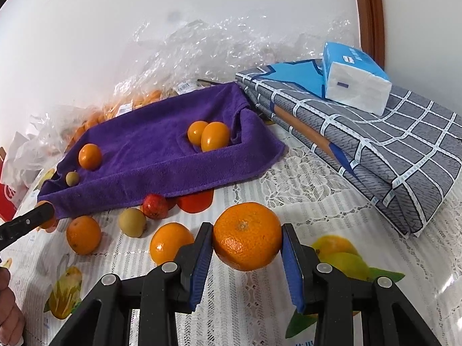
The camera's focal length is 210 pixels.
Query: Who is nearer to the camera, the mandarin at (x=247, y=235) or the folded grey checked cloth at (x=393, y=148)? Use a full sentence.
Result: Between the mandarin at (x=247, y=235) and the folded grey checked cloth at (x=393, y=148), the lens is nearest to the mandarin.
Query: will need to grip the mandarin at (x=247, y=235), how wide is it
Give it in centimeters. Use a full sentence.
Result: The real-world width of the mandarin at (x=247, y=235) is close to 3.6 centimeters.
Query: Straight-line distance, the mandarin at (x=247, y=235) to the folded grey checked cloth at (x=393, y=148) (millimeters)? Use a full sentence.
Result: The direct distance between the mandarin at (x=247, y=235) and the folded grey checked cloth at (x=393, y=148) works out to 161 millimeters.
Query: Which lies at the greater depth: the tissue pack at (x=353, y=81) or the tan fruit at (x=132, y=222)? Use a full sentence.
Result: Of the tissue pack at (x=353, y=81) and the tan fruit at (x=132, y=222), the one sitting further away is the tissue pack.
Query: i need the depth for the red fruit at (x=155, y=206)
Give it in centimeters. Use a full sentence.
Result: The red fruit at (x=155, y=206) is at a depth of 17.0 centimeters.
